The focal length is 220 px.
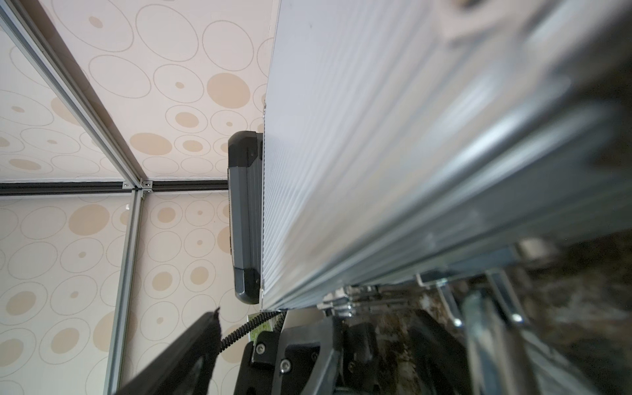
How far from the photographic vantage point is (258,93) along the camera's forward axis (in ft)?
1.962

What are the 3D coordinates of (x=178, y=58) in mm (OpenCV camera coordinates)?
(-297, -281, 482)

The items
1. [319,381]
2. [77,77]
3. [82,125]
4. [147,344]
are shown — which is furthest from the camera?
[147,344]

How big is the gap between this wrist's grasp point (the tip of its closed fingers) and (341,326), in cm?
1.9

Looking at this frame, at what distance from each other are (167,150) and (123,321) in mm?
499

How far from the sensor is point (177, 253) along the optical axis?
0.793 meters

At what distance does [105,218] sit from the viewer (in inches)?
30.06

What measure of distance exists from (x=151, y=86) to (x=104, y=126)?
0.597 feet

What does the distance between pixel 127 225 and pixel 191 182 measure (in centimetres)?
24.4

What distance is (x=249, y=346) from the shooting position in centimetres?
16.7

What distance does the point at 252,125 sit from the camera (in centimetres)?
69.3

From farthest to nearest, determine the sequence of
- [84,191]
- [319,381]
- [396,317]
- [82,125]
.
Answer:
[84,191] > [82,125] > [396,317] > [319,381]

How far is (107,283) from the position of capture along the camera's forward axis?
0.696 m

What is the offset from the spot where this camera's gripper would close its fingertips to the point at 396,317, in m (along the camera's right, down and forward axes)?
(0.056, 0.028, 0.059)

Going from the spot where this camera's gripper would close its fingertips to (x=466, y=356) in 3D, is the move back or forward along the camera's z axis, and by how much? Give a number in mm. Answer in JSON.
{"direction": "back", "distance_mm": 31}

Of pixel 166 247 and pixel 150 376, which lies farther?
pixel 166 247

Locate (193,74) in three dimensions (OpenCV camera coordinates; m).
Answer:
(-0.285, -0.268, 0.520)

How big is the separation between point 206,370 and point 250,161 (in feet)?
0.770

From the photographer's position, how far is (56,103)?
0.505 m

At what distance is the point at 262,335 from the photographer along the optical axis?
6.48 inches

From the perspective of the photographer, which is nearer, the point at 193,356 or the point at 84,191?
the point at 193,356

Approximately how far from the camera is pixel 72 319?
2.096 ft

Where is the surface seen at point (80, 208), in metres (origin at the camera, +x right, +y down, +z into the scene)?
(-0.799, 0.039, 0.752)

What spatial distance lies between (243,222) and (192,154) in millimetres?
593

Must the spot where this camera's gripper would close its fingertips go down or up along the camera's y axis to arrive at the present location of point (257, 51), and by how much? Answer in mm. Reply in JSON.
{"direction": "up", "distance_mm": 357}

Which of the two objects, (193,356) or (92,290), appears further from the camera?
(92,290)

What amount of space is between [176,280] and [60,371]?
316mm
